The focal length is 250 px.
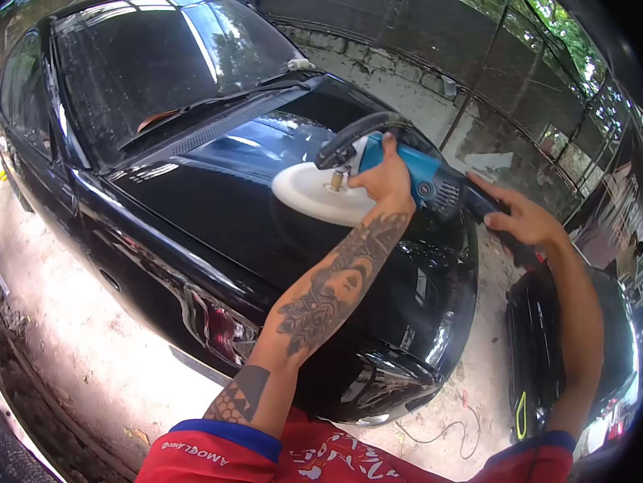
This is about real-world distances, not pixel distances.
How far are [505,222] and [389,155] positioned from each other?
19.0 centimetres

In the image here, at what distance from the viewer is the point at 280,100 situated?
0.73 m

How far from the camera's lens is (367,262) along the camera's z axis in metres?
0.29

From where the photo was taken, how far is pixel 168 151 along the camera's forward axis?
1.425 feet

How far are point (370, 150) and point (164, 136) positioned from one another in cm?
45.6

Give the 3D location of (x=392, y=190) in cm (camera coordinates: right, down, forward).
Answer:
(9.3, -6.6, 30.9)

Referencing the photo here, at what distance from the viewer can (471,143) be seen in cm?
210.3

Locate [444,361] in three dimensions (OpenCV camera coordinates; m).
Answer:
(0.334, 0.315, 0.541)

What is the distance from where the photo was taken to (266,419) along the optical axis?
6.62 inches

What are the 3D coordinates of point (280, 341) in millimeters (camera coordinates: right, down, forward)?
(-43, 109, 251)

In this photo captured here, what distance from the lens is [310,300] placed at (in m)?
0.27

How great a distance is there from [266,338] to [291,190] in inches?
10.14

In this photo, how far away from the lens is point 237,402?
18.2 cm

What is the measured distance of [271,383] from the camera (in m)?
0.21

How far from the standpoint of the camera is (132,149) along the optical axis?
0.40 metres

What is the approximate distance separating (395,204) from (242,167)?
31.9cm

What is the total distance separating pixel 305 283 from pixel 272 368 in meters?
0.10

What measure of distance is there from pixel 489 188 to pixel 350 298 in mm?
253
